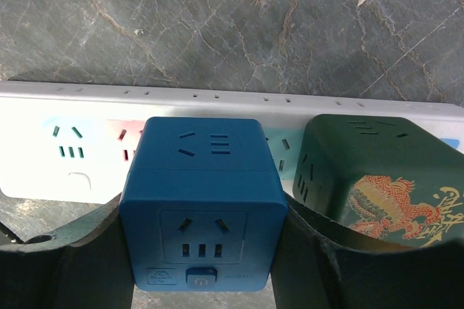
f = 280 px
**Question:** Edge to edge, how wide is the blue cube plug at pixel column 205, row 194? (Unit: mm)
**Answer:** 58 mm

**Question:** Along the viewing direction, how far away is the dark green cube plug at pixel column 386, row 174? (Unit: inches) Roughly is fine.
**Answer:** 4 in

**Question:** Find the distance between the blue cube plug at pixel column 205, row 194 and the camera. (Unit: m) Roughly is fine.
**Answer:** 0.10 m

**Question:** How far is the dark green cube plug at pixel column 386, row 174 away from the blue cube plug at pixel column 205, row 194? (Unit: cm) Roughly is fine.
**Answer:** 7 cm

